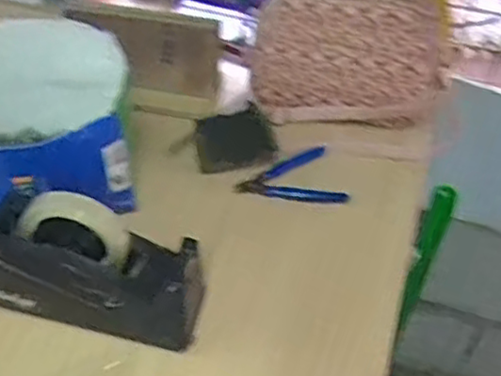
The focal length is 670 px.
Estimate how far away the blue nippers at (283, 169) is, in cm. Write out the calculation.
Edges: (235, 189), (325, 148)
Actual size: about 11.4 cm
Apparent size = sqrt((325 - 235)^2 + (189 - 148)^2) = 99 px
Depth = focal length * actual size / apparent size = 670 * 11.4 / 99 = 77.2 cm
